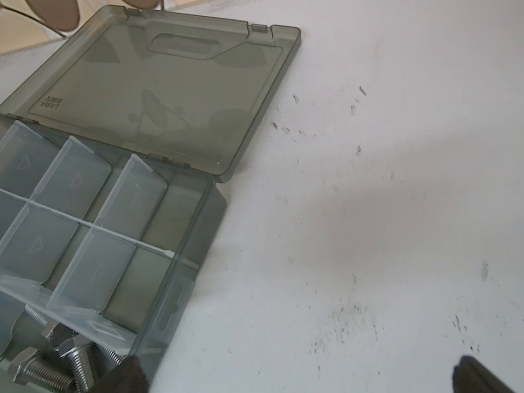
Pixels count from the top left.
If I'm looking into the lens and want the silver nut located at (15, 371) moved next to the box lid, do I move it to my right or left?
left
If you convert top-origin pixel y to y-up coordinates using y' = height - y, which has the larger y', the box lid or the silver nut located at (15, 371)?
the box lid
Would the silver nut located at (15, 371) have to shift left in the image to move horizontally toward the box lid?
no
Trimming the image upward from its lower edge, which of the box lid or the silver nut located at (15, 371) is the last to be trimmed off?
the box lid
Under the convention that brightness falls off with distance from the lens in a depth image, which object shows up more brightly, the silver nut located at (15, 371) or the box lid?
the silver nut
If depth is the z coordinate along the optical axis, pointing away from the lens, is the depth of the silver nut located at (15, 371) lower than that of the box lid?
yes
